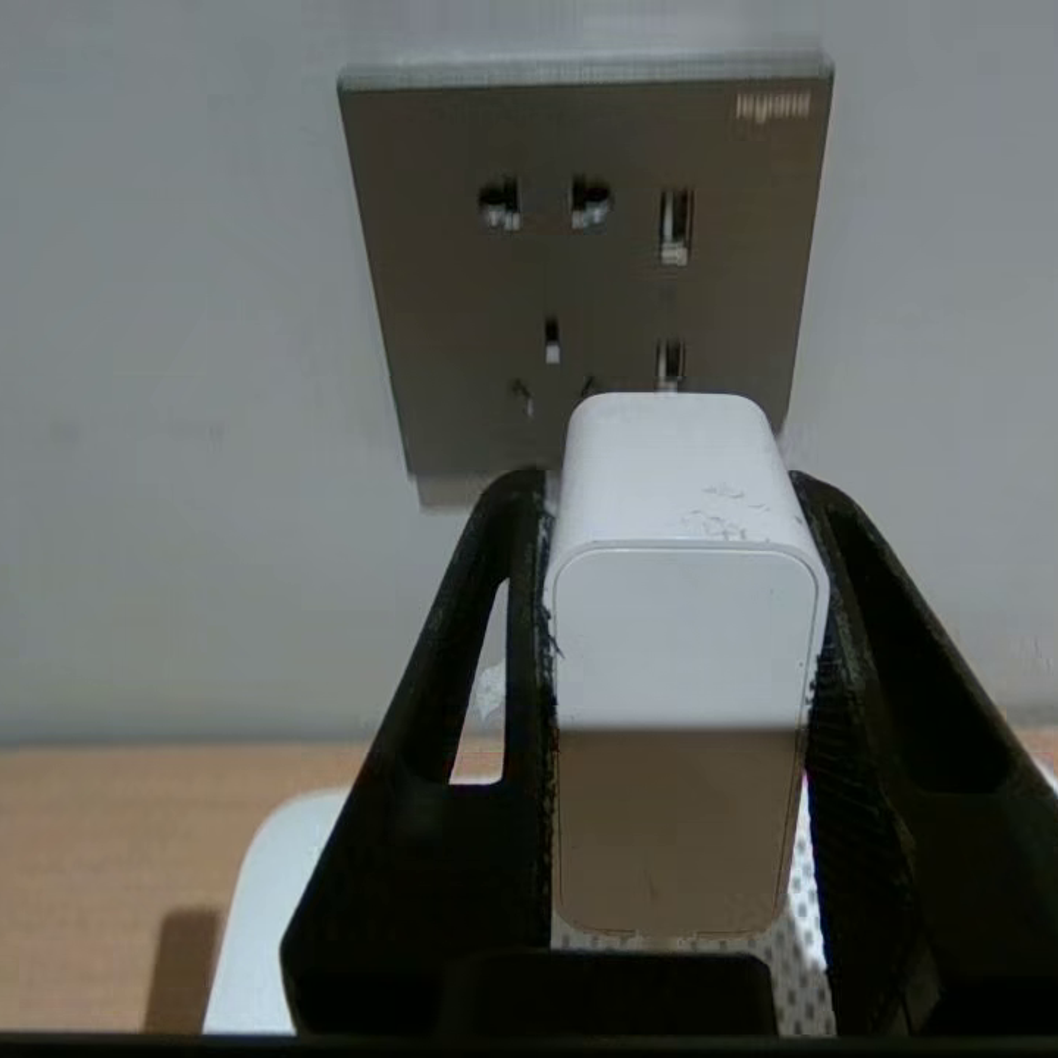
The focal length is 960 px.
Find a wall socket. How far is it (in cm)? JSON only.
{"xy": [585, 266], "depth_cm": 17.5}
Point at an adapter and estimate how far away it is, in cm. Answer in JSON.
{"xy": [685, 647], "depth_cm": 8.7}
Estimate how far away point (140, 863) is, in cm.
25.1
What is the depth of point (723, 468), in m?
0.094
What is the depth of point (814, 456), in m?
0.207
